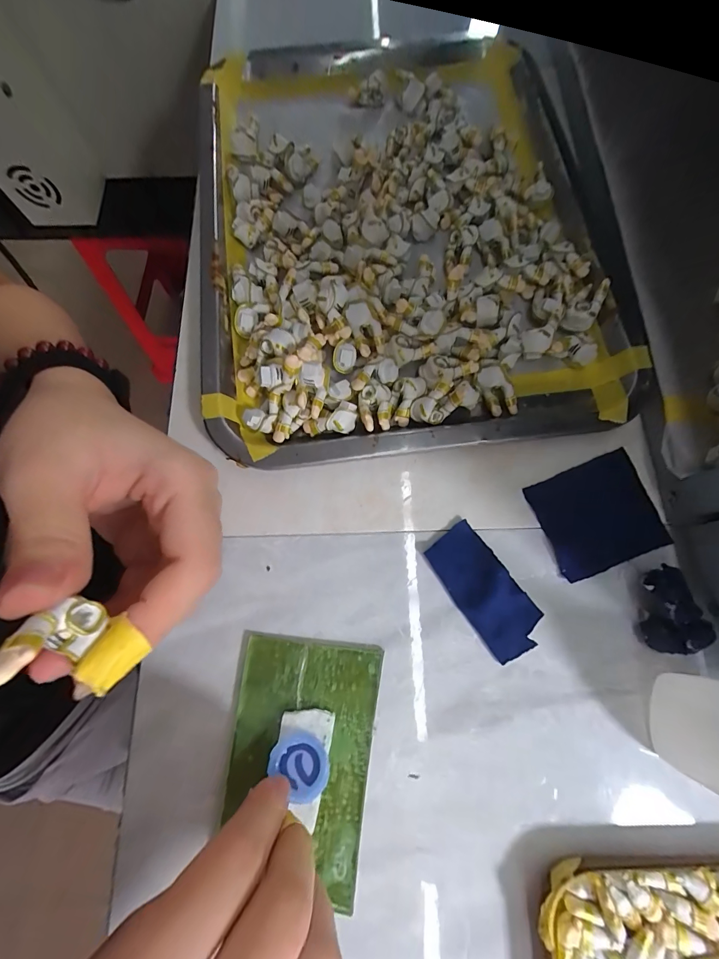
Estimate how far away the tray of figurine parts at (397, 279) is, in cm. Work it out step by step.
Opposite edges: (200, 330), (645, 333)
Physical size ~ 31.0 cm
Apparent size = sqrt((645 - 200)**2 + (333 - 330)**2) = 445 px
Focal length ~ 370 px
Distance from the camera = focal length * physical size / apparent size = 370 * 31.0 / 445 = 25.8 cm
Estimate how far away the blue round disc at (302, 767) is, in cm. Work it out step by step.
Opposite edges: (297, 729), (297, 804)
Physical size ~ 3.4 cm
Apparent size = 804 - 729 = 75 px
Distance from the camera = focal length * physical size / apparent size = 370 * 3.4 / 75 = 16.8 cm
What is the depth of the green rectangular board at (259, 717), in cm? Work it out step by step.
Opposite edges: (370, 644), (338, 914)
Physical size ~ 13.0 cm
Apparent size = sqrt((370 - 338)**2 + (914 - 644)**2) = 272 px
Distance from the camera = focal length * physical size / apparent size = 370 * 13.0 / 272 = 17.7 cm
